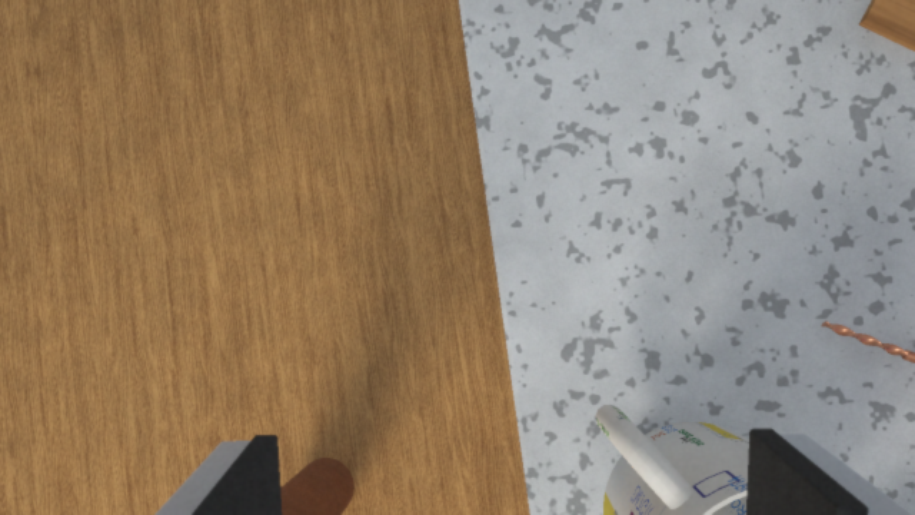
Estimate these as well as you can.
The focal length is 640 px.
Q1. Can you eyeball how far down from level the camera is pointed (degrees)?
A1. 85 deg

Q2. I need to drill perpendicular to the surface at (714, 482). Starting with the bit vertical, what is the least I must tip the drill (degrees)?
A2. 89 deg

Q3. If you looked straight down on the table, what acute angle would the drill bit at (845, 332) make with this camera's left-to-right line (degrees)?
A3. 21 deg

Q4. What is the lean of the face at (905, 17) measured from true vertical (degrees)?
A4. 90 deg

